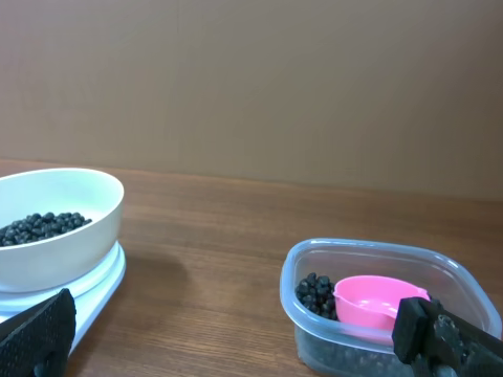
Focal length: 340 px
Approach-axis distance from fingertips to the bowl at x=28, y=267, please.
15.0 cm.
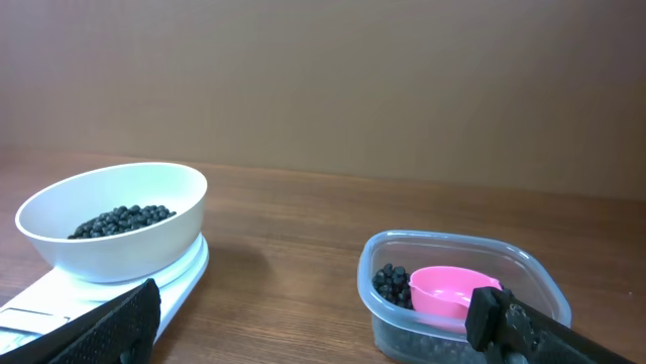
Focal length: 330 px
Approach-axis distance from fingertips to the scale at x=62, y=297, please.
15.9 cm.
